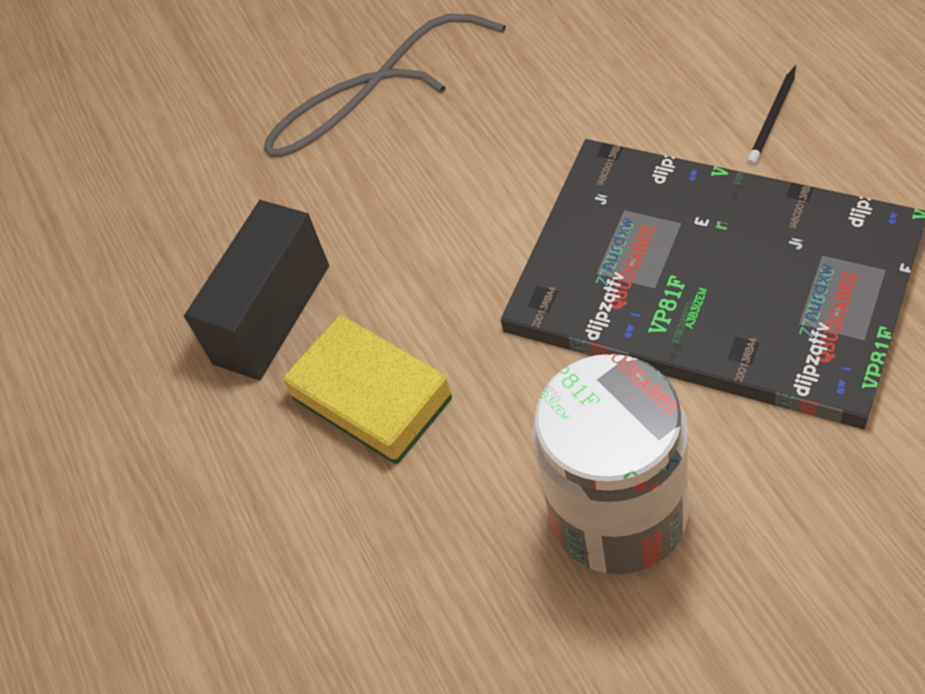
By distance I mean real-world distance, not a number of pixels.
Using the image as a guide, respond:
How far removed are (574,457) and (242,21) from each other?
592 mm

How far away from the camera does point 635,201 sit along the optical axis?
0.893 m

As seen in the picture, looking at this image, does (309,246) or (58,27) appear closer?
(309,246)

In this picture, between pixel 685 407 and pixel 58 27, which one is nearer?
pixel 685 407

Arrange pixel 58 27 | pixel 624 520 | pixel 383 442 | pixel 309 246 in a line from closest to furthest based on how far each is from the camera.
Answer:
pixel 624 520
pixel 383 442
pixel 309 246
pixel 58 27

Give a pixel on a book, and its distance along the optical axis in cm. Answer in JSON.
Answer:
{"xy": [721, 278], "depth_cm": 84.7}

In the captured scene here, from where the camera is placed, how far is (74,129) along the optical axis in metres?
1.043

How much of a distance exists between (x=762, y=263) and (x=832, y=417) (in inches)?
4.70

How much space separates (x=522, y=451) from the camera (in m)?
0.817

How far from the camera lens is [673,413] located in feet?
2.209

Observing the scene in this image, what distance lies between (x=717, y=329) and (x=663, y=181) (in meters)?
0.132

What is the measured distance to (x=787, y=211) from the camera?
0.869 meters

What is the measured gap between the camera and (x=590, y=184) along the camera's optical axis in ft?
2.978

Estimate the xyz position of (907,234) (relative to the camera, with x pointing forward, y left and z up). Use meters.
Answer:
(0.843, -0.298, 0.075)

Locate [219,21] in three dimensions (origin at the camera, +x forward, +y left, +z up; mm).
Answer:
(1089, 211, 282)

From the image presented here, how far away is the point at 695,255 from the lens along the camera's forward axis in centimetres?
86.0

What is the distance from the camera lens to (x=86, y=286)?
0.949 m

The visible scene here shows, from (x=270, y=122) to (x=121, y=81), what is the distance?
151 mm
